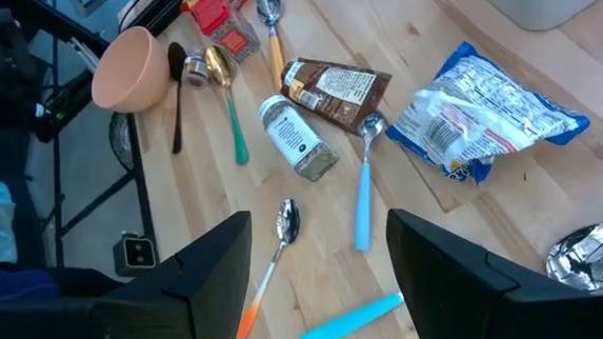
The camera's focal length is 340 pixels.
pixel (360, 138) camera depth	38.8 centimetres.
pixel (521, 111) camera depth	26.6 centimetres.
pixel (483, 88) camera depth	28.9 centimetres.
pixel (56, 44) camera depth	308.3 centimetres.
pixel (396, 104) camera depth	37.9 centimetres.
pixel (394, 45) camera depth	40.2 centimetres.
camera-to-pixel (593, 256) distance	24.4 centimetres.
